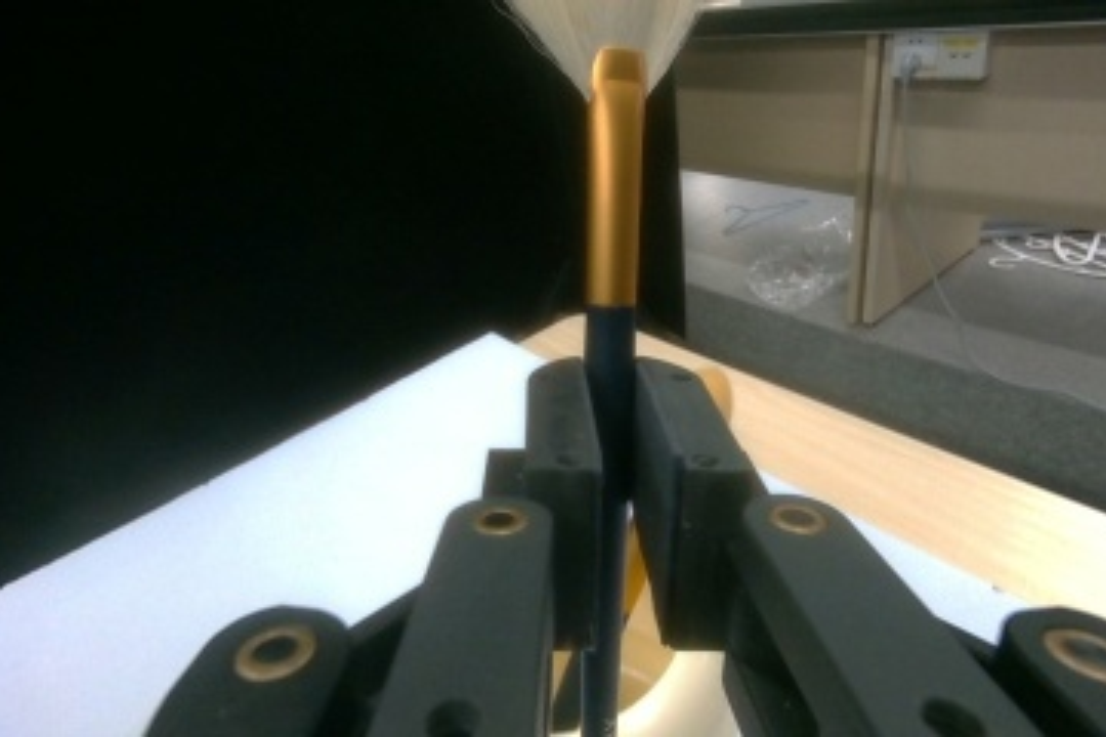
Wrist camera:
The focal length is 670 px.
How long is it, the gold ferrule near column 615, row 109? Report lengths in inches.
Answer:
1.3 inches.
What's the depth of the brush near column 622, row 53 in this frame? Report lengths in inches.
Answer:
3.3 inches.
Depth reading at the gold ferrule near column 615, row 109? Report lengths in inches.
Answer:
3.2 inches.
